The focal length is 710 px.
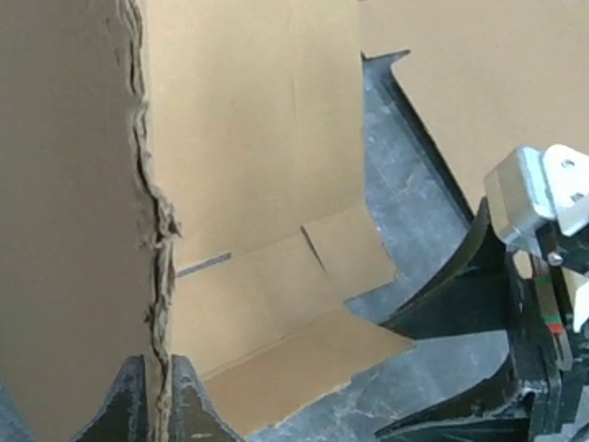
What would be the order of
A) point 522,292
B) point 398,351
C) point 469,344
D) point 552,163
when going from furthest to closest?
1. point 469,344
2. point 398,351
3. point 522,292
4. point 552,163

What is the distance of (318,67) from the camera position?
0.417 metres

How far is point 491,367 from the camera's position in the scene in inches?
20.53

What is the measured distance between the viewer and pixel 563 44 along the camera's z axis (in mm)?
747

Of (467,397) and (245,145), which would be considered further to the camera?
(245,145)

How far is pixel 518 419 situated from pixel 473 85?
0.352 m

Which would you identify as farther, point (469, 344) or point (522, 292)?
point (469, 344)

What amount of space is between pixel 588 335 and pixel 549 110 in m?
0.375

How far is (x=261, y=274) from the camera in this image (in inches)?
17.05

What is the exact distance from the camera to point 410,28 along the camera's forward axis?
638 millimetres

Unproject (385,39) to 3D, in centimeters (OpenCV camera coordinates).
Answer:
(7.0, -14.7, 61.4)

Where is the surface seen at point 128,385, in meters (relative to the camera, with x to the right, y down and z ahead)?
(-0.028, 0.028, 0.114)

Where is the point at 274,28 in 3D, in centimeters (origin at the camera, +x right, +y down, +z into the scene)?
(-1.3, -10.2, 39.1)

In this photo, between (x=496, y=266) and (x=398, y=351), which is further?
(x=398, y=351)

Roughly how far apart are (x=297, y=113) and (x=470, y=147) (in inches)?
9.07

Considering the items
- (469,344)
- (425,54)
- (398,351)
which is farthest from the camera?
(425,54)

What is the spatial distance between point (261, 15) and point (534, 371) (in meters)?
0.220

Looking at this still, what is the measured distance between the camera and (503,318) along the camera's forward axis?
1.412ft

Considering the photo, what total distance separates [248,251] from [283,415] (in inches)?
4.18

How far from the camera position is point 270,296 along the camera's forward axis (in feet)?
1.415

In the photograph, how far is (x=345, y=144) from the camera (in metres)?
0.451

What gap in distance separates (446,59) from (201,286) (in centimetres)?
34.2

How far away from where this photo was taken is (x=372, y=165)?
0.548 m
